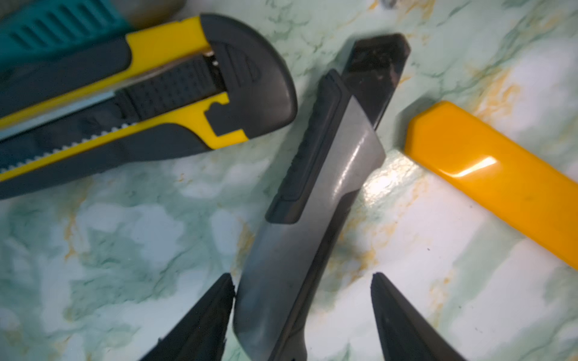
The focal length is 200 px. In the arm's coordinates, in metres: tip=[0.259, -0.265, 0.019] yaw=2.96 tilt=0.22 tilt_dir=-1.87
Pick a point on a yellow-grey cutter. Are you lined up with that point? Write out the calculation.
Yellow-grey cutter: pixel (163, 94)
Spot straight below the gripper: (298, 283)
Error right in the picture: about -0.045 m
Error up in the picture: about 0.079 m
Picture right, in the arm's axes = (cos(yaw), sin(yaw)) = (cos(2.96), sin(2.96)) = (-0.984, 0.181)
Picture up, in the arm's axes = (-sin(yaw), cos(yaw)) = (-0.181, -0.984)
Move = error right * picture right + error up * picture up = -0.045 * (-0.984, 0.181) + 0.079 * (-0.181, -0.984) = (0.030, -0.086) m
Target = tip + move = (0.259, -0.265) + (0.030, -0.086) = (0.289, -0.351) m
Distance to move = sqrt(0.030^2 + (-0.086)^2) = 0.091 m
Lined up (within 0.02 m)? 0.091 >= 0.02, so no
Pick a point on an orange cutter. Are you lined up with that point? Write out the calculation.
Orange cutter: pixel (487, 174)
Spot straight below the gripper: (298, 283)
Error right in the picture: about 0.074 m
Error up in the picture: about 0.050 m
Picture right, in the arm's axes = (cos(yaw), sin(yaw)) = (cos(2.96), sin(2.96)) = (-0.984, 0.181)
Picture up, in the arm's axes = (-sin(yaw), cos(yaw)) = (-0.181, -0.984)
Move = error right * picture right + error up * picture up = 0.074 * (-0.984, 0.181) + 0.050 * (-0.181, -0.984) = (-0.082, -0.036) m
Target = tip + move = (0.259, -0.265) + (-0.082, -0.036) = (0.177, -0.301) m
Distance to move = sqrt((-0.082)^2 + (-0.036)^2) = 0.090 m
Lined up (within 0.02 m)? 0.090 >= 0.02, so no
